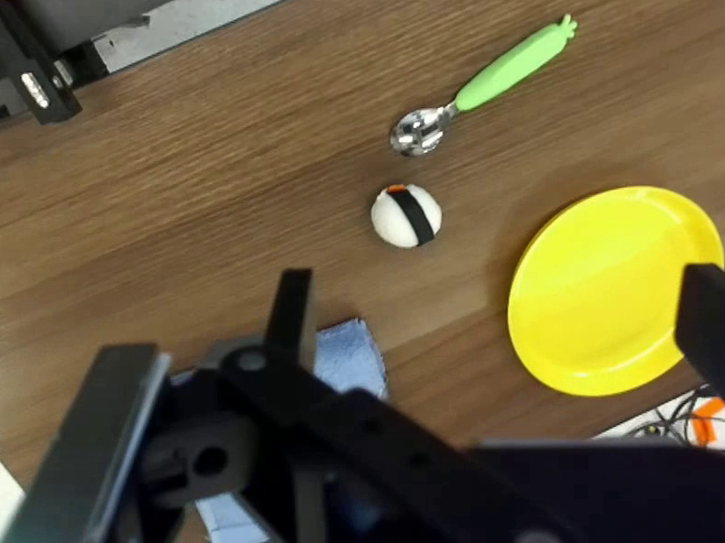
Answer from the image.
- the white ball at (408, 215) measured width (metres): 0.05
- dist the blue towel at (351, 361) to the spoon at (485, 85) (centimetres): 22
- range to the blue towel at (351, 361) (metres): 0.49
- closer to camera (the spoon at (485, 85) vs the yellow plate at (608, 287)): spoon
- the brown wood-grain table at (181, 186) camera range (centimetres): 45
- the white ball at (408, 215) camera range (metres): 0.45
